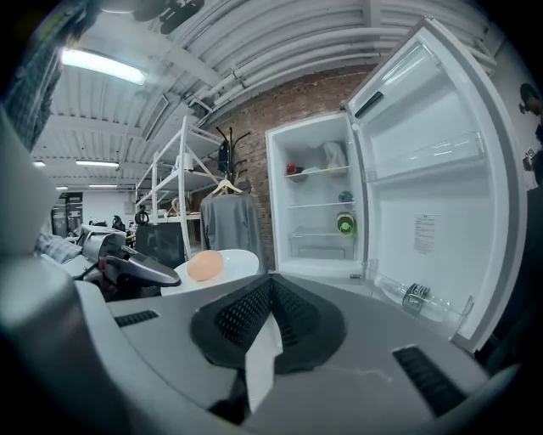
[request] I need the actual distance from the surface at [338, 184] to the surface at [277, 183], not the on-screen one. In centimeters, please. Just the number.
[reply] 52
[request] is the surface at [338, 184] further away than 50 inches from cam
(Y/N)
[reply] N
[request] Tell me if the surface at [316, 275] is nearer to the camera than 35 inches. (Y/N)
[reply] Y
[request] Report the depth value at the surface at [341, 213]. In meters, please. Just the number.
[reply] 0.79
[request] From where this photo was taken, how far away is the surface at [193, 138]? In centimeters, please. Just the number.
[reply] 114
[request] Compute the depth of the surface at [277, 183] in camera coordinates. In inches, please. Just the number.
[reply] 27
